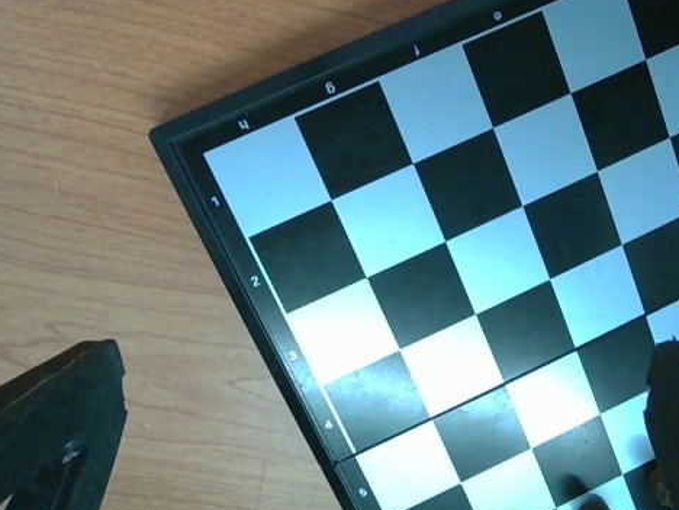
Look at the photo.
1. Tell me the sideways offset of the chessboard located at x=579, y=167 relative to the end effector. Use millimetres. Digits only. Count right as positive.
+72
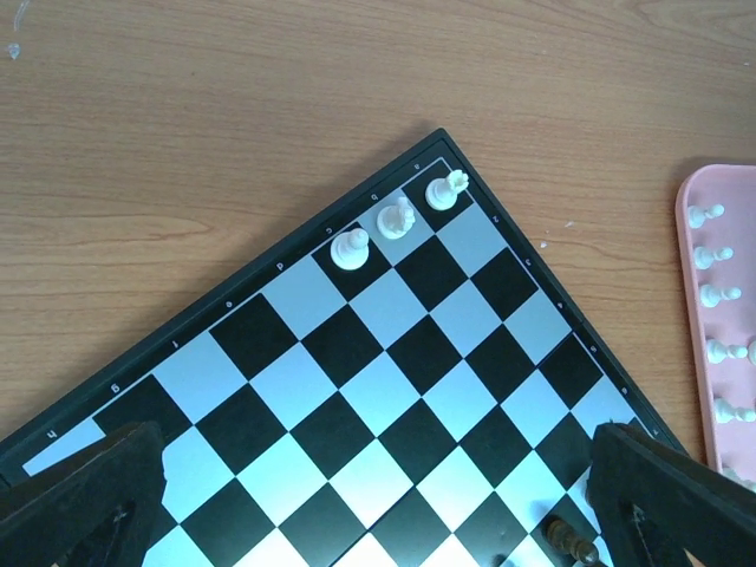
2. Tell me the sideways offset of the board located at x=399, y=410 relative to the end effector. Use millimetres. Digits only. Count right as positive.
+12
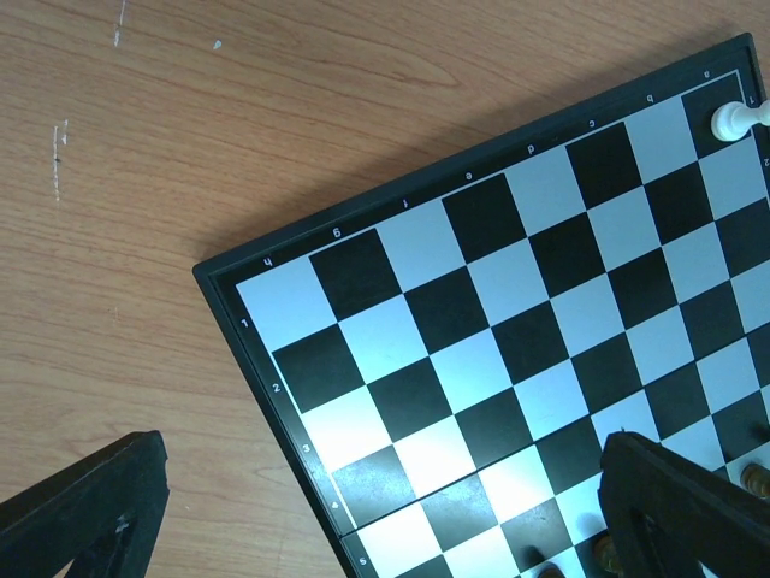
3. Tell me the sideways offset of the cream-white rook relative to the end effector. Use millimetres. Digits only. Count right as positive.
+162
